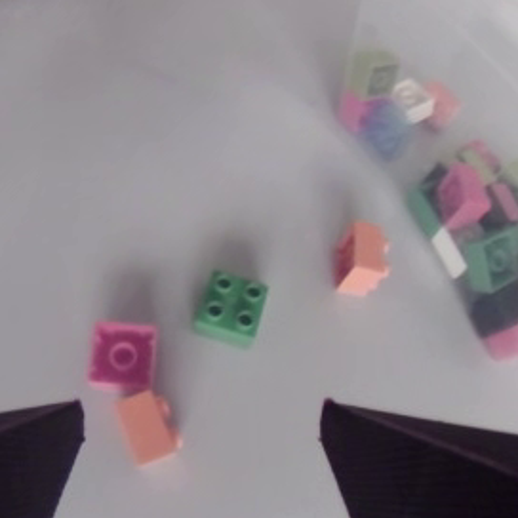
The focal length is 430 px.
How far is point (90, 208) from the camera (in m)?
0.267
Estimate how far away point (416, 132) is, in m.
0.239
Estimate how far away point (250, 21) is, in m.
0.367
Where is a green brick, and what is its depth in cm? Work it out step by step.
Position in the image: (231, 307)
Opposite edges: (220, 340), (241, 277)
Size in pixels = √((241 − 220)² + (340 − 277)²) = 66 px
Real size ≈ 3.5 cm
Distance from the camera = focal length × real size / size in pixels = 430 × 3.5 / 66 = 22.8 cm
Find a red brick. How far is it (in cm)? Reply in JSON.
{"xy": [126, 355], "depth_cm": 21.3}
